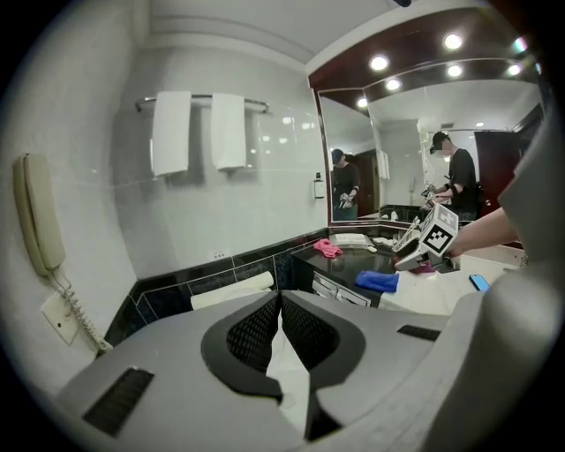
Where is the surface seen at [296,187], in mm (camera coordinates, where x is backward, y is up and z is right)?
(-763, 219, 90)

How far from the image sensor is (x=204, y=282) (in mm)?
558

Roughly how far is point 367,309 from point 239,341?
0.08 metres

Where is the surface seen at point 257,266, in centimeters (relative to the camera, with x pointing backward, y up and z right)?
(-70.0, -22.4, -12.7)

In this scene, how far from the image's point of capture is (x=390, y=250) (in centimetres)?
66.6

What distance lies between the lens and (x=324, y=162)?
86.5 centimetres

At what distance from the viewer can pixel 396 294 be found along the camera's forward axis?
1.179 feet

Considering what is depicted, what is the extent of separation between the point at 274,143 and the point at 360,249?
79.2 cm

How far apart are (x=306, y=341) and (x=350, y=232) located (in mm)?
984

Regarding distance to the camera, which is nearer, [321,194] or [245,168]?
[245,168]

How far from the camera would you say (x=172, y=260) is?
1.559 feet

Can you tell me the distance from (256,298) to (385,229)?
1061 mm

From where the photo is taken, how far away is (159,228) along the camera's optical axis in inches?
17.06

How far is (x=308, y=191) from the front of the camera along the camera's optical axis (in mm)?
819

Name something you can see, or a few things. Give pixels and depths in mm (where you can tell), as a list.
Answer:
- blue cloth (377, 281): 416 mm
- wall phone (40, 217)

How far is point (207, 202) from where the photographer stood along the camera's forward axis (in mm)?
529

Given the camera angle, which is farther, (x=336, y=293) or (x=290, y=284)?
(x=290, y=284)

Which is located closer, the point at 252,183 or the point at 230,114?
the point at 230,114
